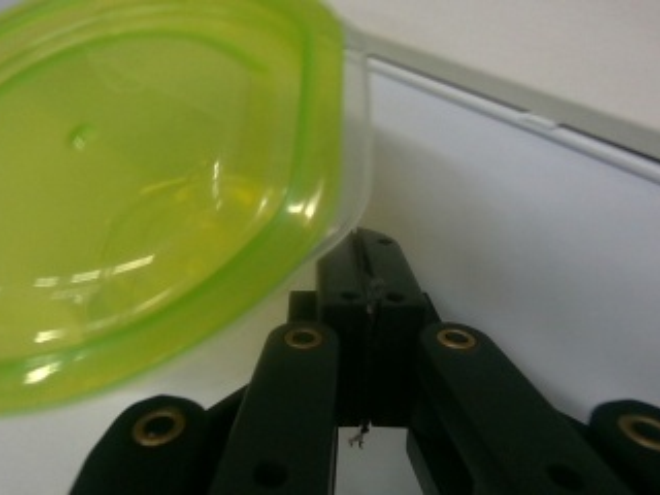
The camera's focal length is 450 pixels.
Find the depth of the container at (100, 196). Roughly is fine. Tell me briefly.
Maybe 14 cm.

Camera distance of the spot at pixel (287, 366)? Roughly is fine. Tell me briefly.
7 cm, roughly.

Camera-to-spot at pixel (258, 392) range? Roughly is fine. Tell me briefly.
Approximately 6 cm.

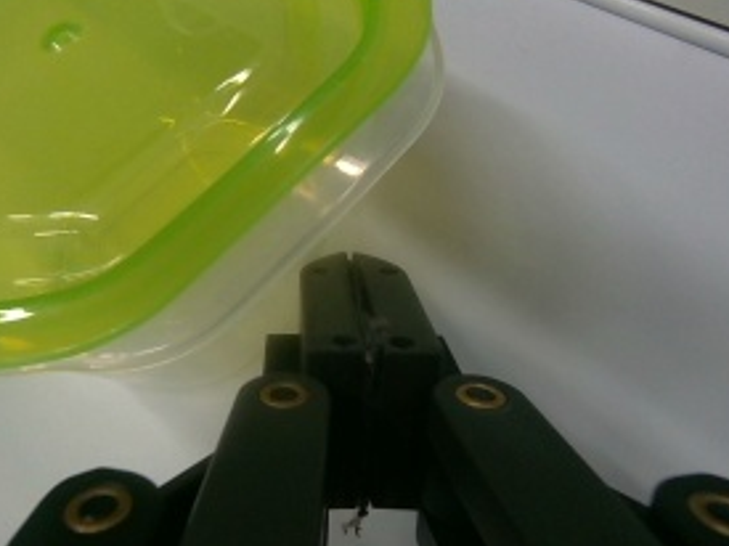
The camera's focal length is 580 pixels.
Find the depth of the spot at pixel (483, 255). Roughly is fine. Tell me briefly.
Maybe 12 cm.

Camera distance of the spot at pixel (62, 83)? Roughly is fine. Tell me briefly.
15 cm, roughly.

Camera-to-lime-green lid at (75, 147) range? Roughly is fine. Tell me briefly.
Approximately 14 cm.

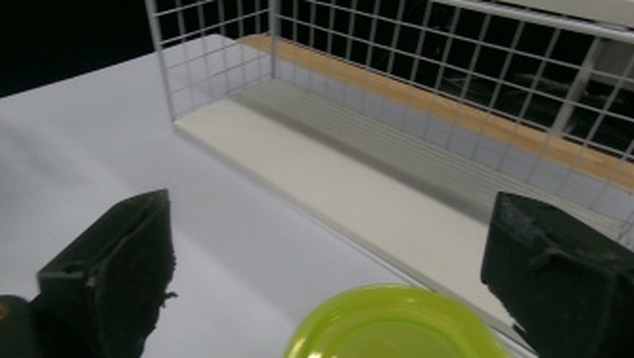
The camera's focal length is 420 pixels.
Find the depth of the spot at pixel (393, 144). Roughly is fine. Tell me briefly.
Maybe 42 cm.

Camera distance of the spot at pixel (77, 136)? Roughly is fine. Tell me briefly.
43 cm, roughly.

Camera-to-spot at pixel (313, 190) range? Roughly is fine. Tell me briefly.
Approximately 36 cm.

